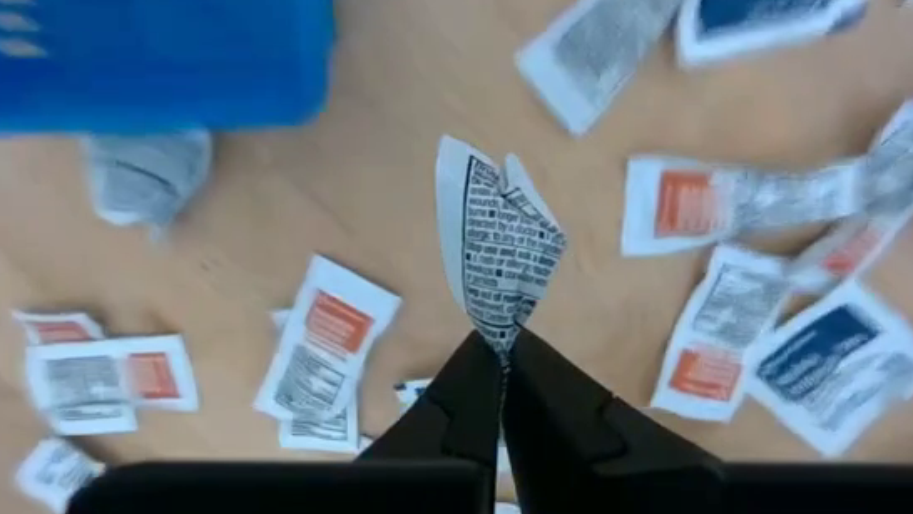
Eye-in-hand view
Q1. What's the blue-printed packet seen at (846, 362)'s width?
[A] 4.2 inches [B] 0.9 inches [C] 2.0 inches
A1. C

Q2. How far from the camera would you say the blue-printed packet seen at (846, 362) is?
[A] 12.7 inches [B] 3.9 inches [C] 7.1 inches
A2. C

